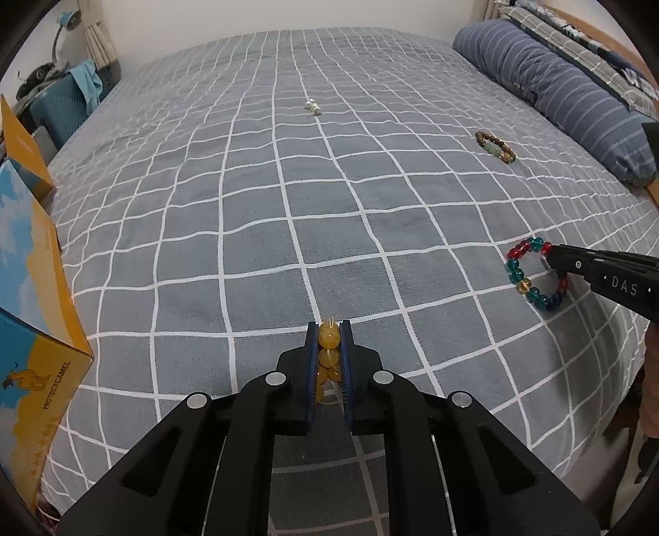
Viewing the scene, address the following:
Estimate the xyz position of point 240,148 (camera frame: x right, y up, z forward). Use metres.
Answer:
(-0.085, 0.120, 0.217)

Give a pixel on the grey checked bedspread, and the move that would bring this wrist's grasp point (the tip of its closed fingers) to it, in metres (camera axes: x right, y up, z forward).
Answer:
[288,198], offset (-0.027, 0.087, 0.045)

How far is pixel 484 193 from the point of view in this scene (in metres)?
0.185

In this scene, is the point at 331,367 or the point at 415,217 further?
the point at 415,217

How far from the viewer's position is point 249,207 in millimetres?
172

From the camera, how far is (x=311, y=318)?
0.132 metres

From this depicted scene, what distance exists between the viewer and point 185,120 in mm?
290

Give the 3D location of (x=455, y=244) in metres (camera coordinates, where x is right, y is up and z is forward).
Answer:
(0.089, 0.019, 0.159)

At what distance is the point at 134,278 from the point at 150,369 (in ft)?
0.221

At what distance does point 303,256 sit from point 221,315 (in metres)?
0.059

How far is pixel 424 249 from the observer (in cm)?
15.6

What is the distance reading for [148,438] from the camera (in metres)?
0.042

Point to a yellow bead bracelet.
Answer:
(328, 340)

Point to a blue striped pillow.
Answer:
(556, 91)

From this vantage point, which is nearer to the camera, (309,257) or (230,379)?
(230,379)

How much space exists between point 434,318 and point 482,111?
0.448 m

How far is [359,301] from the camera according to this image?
13.8 centimetres

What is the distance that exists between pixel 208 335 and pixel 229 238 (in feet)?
0.217

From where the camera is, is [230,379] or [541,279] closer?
[230,379]

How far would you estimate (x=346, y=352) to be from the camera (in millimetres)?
89
